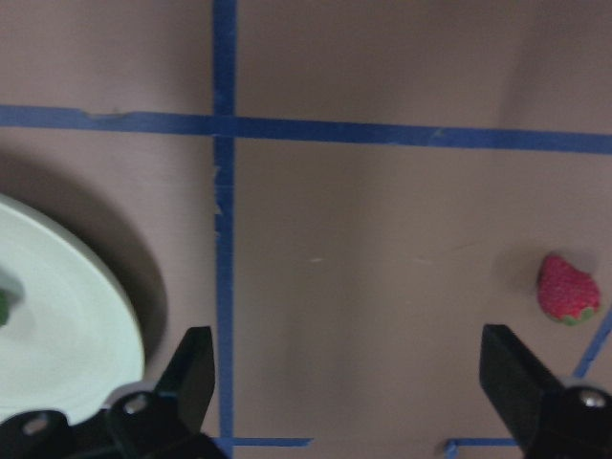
what depth is the point at (340, 45) at -> 18.7 cm
Of the point at (97, 427) and the point at (52, 148), which one is farther from the camera? -> The point at (52, 148)
Report the depth value at the point at (405, 240). -> 23.9 cm
Along the viewing direction, how far away is the point at (510, 127)? -> 20.9 cm
Which of these is closer to the viewer: the point at (539, 239) or the point at (46, 443)? -> The point at (46, 443)
How far are the point at (539, 239) and the point at (52, 148) from each other? -> 24.9 cm
